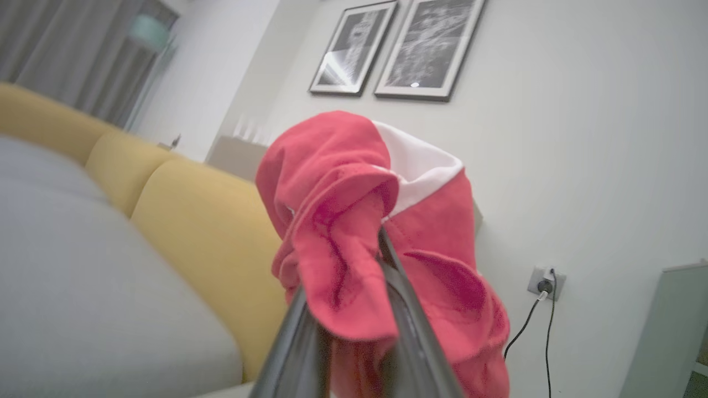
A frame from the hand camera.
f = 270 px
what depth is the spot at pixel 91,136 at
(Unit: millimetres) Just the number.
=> 1896
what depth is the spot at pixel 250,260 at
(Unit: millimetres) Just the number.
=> 721
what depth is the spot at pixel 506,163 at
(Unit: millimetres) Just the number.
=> 1009
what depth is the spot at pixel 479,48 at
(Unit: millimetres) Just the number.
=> 1193
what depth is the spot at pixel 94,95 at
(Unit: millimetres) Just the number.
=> 2490
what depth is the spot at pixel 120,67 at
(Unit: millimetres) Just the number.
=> 2581
